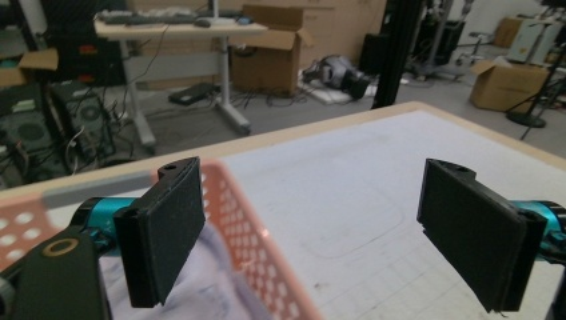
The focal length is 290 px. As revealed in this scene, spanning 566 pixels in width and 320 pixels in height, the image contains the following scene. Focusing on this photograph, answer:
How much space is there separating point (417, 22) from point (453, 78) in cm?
229.3

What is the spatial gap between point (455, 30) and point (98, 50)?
371.8cm

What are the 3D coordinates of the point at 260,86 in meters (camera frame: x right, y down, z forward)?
(-0.185, -0.613, 2.399)

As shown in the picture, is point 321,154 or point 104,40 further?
point 104,40

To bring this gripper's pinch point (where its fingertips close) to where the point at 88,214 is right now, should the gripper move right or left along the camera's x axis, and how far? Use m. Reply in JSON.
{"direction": "left", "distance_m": 0.061}

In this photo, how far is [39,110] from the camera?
119.9 cm

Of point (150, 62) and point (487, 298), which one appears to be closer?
point (487, 298)

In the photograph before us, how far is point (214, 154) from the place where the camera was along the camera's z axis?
0.45 metres

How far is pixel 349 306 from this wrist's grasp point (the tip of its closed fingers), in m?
0.19

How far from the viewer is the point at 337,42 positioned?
2916 millimetres

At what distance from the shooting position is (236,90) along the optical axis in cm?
244.2

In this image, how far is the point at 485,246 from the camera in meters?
0.07

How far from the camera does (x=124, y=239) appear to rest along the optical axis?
0.07 m

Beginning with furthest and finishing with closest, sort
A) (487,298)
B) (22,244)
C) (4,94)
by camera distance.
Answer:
1. (4,94)
2. (22,244)
3. (487,298)

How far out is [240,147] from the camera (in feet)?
1.57

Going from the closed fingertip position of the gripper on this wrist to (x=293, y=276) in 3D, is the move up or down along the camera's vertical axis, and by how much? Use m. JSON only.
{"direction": "down", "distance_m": 0.065}

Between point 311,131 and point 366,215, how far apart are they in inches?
9.50

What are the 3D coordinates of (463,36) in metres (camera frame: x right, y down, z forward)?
(2.390, -1.635, 3.804)

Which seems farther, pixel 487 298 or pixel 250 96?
pixel 250 96

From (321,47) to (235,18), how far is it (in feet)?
4.48

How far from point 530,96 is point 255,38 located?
2.20 meters

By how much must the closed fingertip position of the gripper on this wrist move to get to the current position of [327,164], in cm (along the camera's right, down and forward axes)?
(5.8, 0.0, 32.9)

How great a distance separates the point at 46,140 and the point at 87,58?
1325 millimetres

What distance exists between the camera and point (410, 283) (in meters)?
0.28

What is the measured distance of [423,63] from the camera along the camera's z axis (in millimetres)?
3330

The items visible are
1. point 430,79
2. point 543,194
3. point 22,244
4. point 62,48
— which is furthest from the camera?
point 430,79

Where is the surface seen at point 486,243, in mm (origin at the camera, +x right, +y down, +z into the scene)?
(51, 21, 72)
